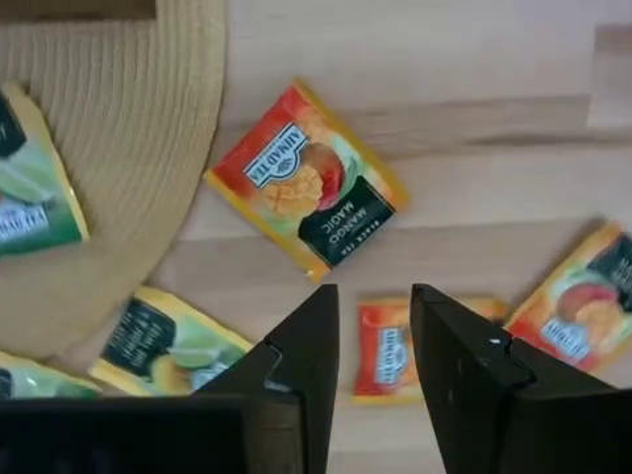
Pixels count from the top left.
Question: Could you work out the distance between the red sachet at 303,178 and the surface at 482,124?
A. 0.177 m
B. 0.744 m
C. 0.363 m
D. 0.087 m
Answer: D

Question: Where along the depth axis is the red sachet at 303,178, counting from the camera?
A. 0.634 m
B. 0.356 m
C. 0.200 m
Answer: C

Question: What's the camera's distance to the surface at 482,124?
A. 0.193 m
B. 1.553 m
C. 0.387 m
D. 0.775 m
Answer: A

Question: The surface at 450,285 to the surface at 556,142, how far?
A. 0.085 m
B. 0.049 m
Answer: A

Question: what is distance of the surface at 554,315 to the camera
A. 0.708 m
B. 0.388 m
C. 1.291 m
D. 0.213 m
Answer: D

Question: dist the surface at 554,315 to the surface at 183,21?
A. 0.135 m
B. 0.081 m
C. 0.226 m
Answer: C

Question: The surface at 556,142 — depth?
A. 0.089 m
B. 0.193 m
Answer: B

